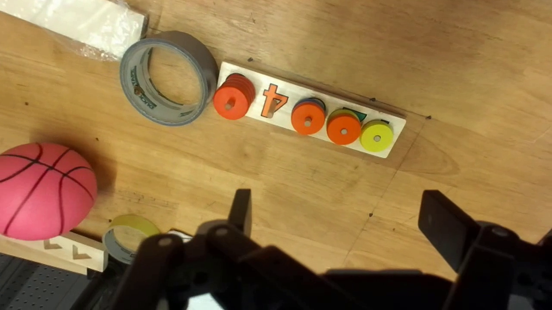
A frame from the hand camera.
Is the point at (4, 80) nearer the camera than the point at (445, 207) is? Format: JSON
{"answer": false}
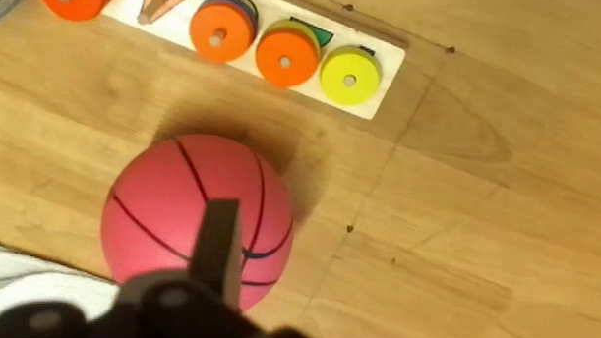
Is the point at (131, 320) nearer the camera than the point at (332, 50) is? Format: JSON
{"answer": true}
